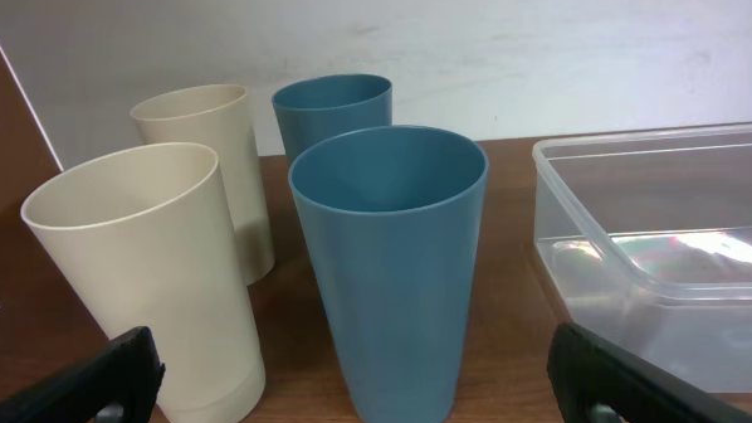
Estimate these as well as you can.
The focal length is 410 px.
1. Is the tool tip left of the tall blue plastic cup at x=389, y=181? Return a boolean.
True
2. Which way is the container at x=646, y=234 from the gripper, left or right?
Right.
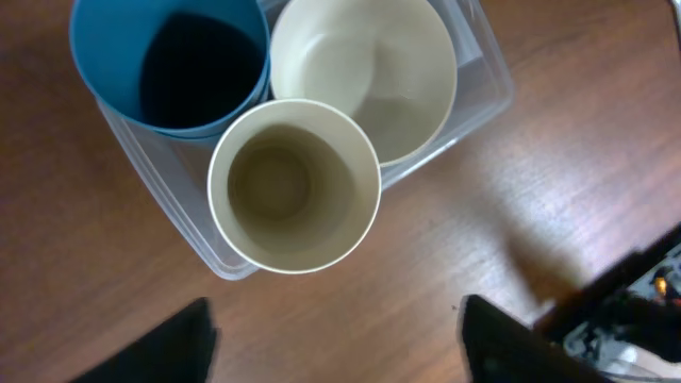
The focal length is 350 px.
3. Is the tool tip left of the blue cup at x=119, y=27? Return a boolean.
False
4. Which way is the container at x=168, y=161 from the gripper, left or right?
Left.
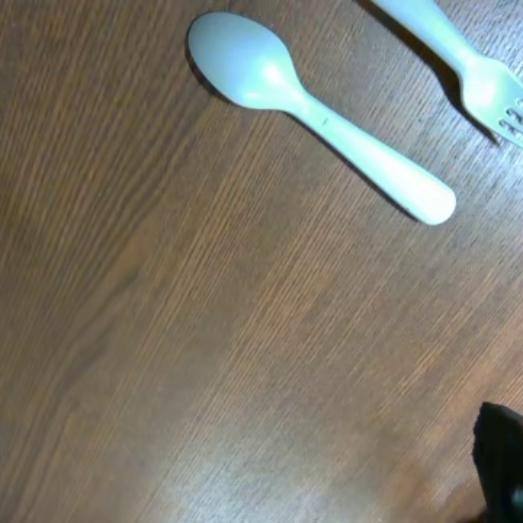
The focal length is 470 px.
5. Is the tool tip left of the fork? Return a boolean.
True
